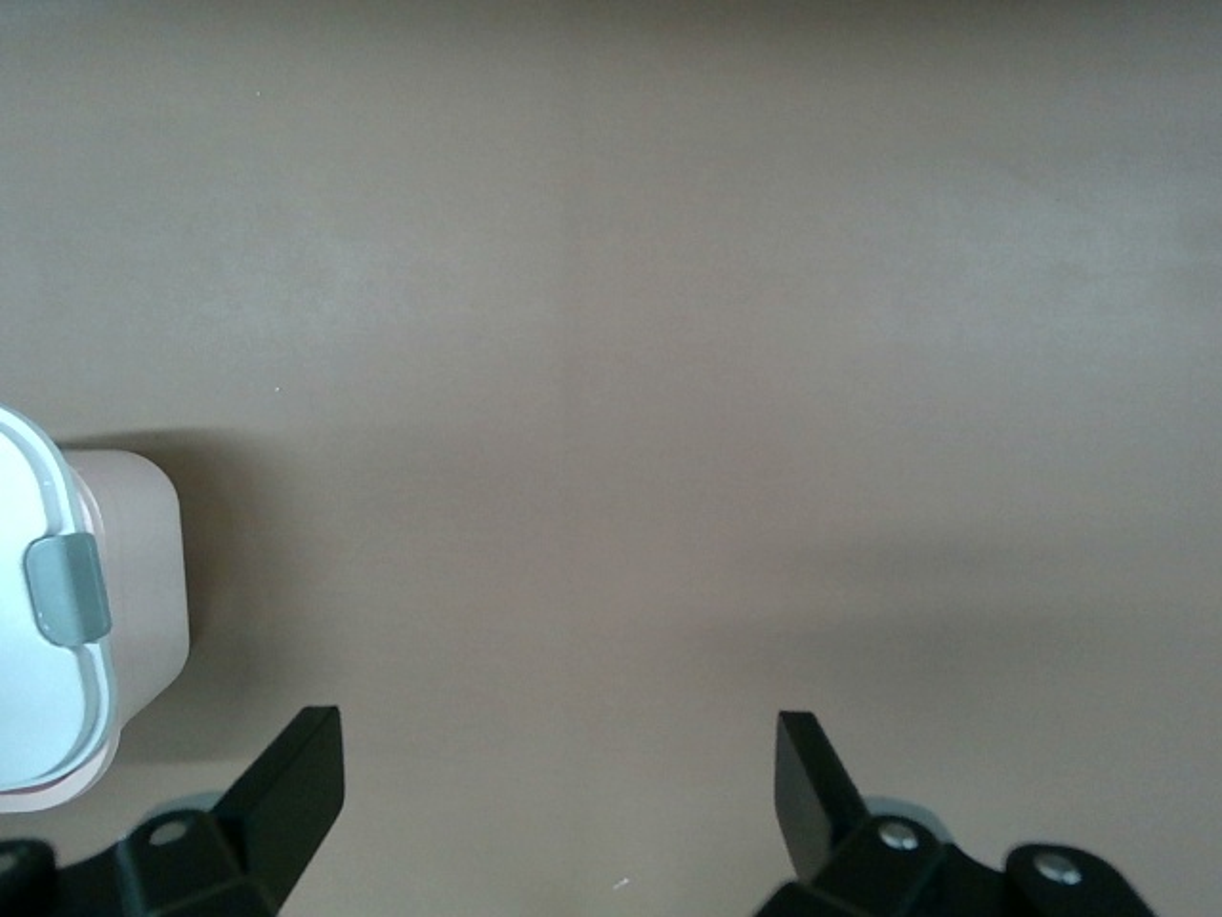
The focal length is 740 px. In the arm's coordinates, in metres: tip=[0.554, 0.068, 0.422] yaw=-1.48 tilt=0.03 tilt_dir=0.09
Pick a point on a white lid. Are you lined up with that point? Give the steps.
White lid: at (58, 679)
Where the gripper would land: (597, 493)
Gap right in the image ≈ -0.314 m
Gap up in the image ≈ -0.084 m
Image right, in the arm's axes = (cos(yaw), sin(yaw)) = (cos(-1.48), sin(-1.48)) = (0.091, -0.996)
Image up, in the arm's axes = (-sin(yaw), cos(yaw)) = (0.996, 0.091)
Move = gap right · image right + gap up · image up = -0.314 · (0.091, -0.996) + (-0.084) · (0.996, 0.091) = (-0.112, 0.305) m
Target = tip + move = (0.554, 0.068) + (-0.112, 0.305) = (0.442, 0.373) m
Length of the move = √((-0.112)² + 0.305²) = 0.325 m
Lined up (within 0.02 m)? 0.325 ≥ 0.02, so no
